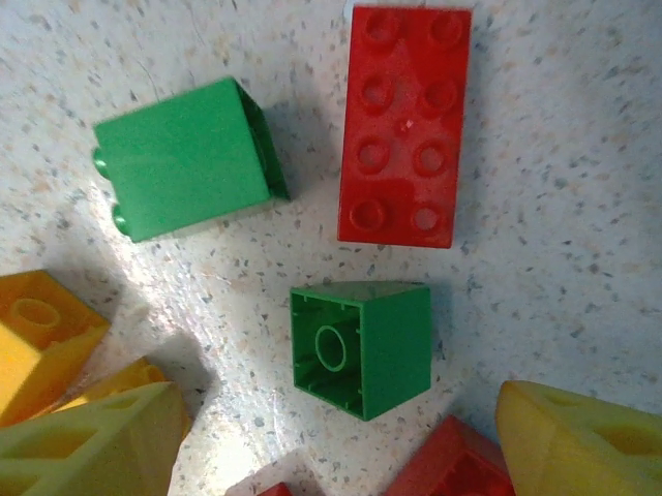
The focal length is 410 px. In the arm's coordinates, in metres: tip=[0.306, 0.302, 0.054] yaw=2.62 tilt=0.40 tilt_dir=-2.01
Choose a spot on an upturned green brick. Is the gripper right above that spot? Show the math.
Upturned green brick: at (362, 346)
Going straight down, the gripper lands at: (340, 371)
Gap right in the image ≈ 0.006 m
Gap up in the image ≈ 0.010 m
Image right, in the arm's axes = (cos(yaw), sin(yaw)) = (cos(2.62), sin(2.62)) = (-0.867, 0.498)
Image up, in the arm's axes = (-sin(yaw), cos(yaw)) = (-0.498, -0.867)
Move = gap right × image right + gap up × image up = 0.006 × (-0.867, 0.498) + 0.010 × (-0.498, -0.867) = (-0.010, -0.006) m
Goal = tip + move = (0.306, 0.302) + (-0.010, -0.006) = (0.296, 0.296) m
Distance to move = √((-0.010)² + (-0.006)²) = 0.012 m
Lined up (within 0.02 m)? 0.012 < 0.02, so yes
